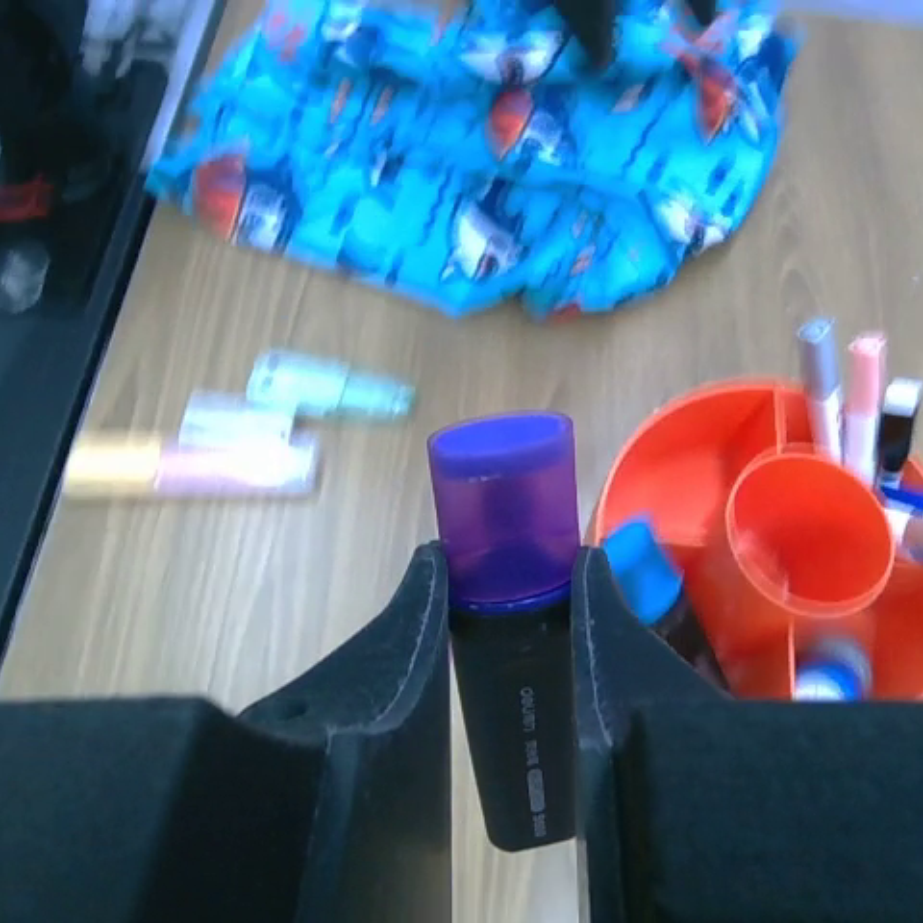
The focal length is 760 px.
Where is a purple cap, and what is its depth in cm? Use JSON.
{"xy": [500, 470], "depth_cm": 12.3}
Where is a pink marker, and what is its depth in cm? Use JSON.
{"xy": [868, 350], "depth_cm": 29.1}
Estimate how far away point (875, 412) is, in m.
0.304
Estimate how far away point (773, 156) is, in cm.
47.5
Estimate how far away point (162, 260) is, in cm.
43.1
